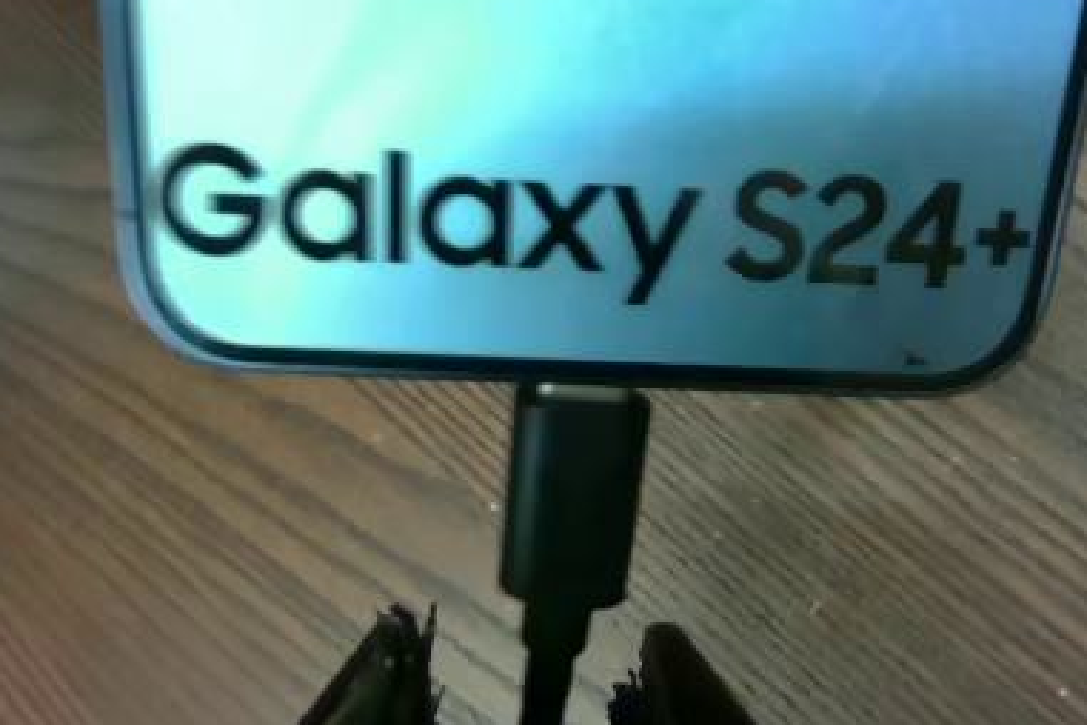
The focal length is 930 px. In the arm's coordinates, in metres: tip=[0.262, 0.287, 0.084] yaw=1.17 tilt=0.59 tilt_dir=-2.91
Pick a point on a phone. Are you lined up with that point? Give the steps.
Phone: pixel (600, 92)
Spot straight below the gripper: (729, 518)
Offset right in the image: about 0.018 m (measured in the arm's xy plane; from this camera angle, the point appears left of the landing spot)
Offset up in the image: about 0.048 m
Image right, in the arm's axes = (cos(yaw), sin(yaw)) = (cos(1.17), sin(1.17)) = (0.390, 0.921)
Image up, in the arm's axes = (-sin(yaw), cos(yaw)) = (-0.921, 0.390)
Move = offset right * image right + offset up * image up = 0.018 * (0.390, 0.921) + 0.048 * (-0.921, 0.390) = (-0.037, 0.035) m
New position = tip + move = (0.262, 0.287) + (-0.037, 0.035) = (0.225, 0.322) m
Length of the move = sqrt((-0.037)^2 + 0.035^2) = 0.051 m
Lined up (within 0.02 m)? 0.051 >= 0.02, so no
